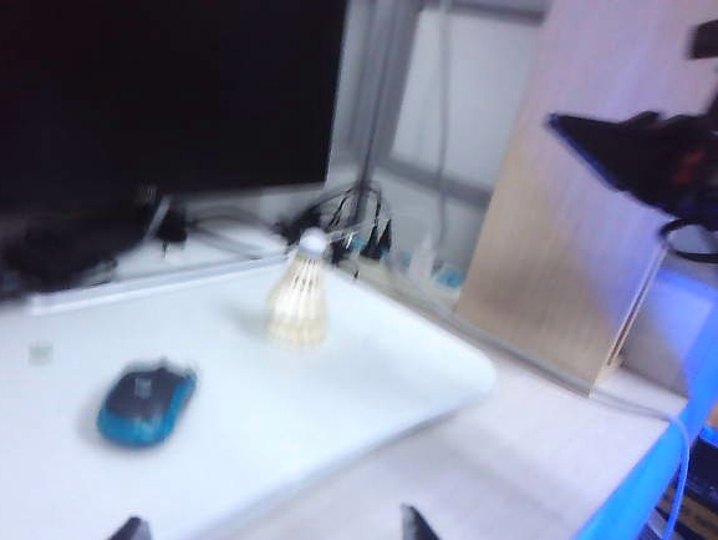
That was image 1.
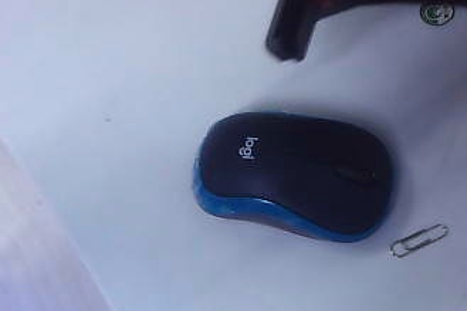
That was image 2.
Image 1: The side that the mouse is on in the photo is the left.
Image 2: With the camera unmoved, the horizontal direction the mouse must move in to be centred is left.
